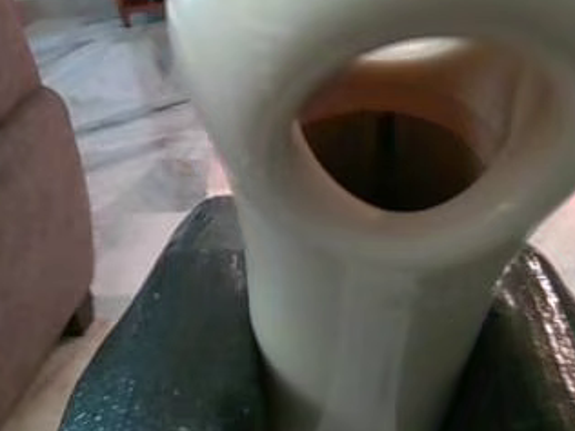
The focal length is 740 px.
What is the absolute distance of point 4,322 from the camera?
0.989m

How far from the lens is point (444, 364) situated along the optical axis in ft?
0.216

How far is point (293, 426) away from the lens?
7.2 cm

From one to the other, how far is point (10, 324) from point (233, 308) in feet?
3.329

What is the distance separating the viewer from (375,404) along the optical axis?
0.068 metres

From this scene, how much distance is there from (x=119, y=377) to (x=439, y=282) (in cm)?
2.8

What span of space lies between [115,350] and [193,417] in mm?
12

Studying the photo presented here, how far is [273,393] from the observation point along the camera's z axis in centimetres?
6.9

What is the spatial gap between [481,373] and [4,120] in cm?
102.1

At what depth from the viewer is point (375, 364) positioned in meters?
0.063

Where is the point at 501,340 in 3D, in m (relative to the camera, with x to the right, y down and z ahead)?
(0.019, 0.011, 0.067)

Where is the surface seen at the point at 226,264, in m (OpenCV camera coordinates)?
(-0.006, 0.005, 0.073)

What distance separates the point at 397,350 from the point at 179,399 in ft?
0.060

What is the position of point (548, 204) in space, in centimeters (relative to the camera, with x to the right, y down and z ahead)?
(2.1, -0.1, 6.0)

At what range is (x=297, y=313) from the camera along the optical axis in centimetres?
6.1

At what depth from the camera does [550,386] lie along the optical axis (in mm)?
62

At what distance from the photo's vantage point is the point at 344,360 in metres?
0.063

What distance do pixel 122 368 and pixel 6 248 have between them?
3.218 feet
